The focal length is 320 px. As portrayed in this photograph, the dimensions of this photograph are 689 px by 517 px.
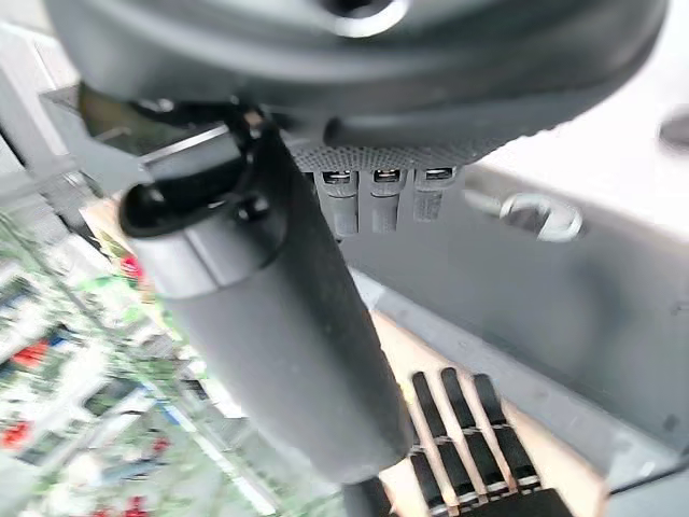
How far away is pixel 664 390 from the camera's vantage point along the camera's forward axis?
36.1cm

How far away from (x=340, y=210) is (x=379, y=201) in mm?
22

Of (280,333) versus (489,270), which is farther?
(489,270)

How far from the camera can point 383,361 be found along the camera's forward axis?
3.74 inches

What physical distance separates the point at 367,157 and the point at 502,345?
1.326 feet

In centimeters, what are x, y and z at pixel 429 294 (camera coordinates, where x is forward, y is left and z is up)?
(45.4, -12.3, -3.6)

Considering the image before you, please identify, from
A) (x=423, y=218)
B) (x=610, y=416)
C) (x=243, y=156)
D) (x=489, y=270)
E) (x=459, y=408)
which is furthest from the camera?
(x=489, y=270)

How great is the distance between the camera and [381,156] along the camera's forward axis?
8.1 cm

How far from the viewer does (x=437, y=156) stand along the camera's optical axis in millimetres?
77

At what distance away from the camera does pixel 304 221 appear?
2.60 inches

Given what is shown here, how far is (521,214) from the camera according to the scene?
0.563m

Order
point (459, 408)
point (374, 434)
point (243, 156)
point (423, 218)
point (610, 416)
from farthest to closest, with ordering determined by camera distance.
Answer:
point (610, 416), point (459, 408), point (423, 218), point (374, 434), point (243, 156)

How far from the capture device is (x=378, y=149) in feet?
0.244

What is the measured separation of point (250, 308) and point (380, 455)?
0.217 feet

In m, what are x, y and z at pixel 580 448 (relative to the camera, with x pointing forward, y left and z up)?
(0.400, -0.299, -0.224)

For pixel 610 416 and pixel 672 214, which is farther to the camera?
pixel 672 214

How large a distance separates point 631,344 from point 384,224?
40.4 cm

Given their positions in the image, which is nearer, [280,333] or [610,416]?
[280,333]

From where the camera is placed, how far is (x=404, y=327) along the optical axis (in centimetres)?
49.4

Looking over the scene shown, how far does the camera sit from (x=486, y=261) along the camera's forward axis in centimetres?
49.2

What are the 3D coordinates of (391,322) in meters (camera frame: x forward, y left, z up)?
(0.503, -0.077, -0.083)

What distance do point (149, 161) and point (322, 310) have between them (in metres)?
0.042
